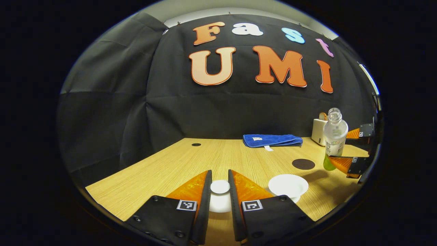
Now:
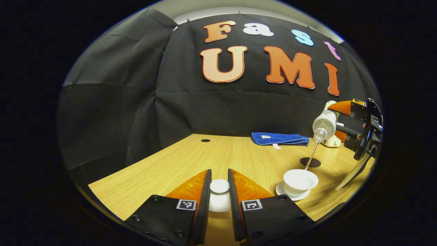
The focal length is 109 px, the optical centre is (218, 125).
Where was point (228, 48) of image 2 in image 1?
[217, 50]
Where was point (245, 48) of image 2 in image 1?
[234, 48]
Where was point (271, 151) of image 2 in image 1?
[263, 153]
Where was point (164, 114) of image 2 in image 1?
[154, 119]
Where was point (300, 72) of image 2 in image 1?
[290, 70]
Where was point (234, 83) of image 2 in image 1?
[223, 86]
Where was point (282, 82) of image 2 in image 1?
[272, 81]
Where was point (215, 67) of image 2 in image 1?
[204, 69]
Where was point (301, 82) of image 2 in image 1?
[292, 81]
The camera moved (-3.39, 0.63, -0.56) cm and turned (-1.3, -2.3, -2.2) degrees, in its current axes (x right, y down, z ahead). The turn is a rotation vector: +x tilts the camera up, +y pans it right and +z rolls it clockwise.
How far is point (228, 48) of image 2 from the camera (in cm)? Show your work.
In image 1: (217, 50)
Lens distortion: too large to triangulate
Depth ≈ 56.5 cm
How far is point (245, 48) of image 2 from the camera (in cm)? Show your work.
In image 1: (234, 48)
Lens distortion: too large to triangulate
Depth ≈ 54.0 cm
